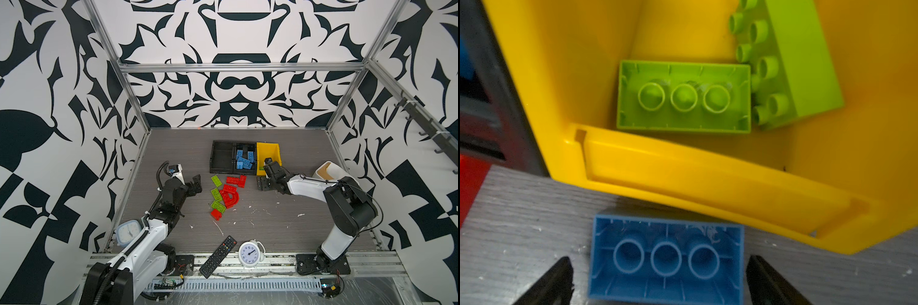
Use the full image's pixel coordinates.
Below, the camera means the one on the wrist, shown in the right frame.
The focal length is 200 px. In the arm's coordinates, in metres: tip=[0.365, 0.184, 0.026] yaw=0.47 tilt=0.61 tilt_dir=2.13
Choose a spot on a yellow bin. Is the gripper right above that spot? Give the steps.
Yellow bin: pixel (698, 174)
Going straight down, the gripper lands at: (661, 265)
Gap right in the image ~ 0.015 m
Gap up in the image ~ 0.038 m
Image right, in the arm's axes = (cos(yaw), sin(yaw)) = (cos(0.47), sin(0.47)) = (0.892, 0.453)
Image up, in the arm's axes = (-sin(yaw), cos(yaw)) = (-0.453, 0.892)
Move = gap right * image right + gap up * image up = 0.015 * (0.892, 0.453) + 0.038 * (-0.453, 0.892) = (-0.004, 0.041) m
New position = tip + move = (0.365, 0.184) + (-0.004, 0.041) = (0.361, 0.225) m
Length of the move = sqrt((-0.004)**2 + 0.041**2) = 0.041 m
Lined up (within 0.02 m)? 0.041 >= 0.02, so no
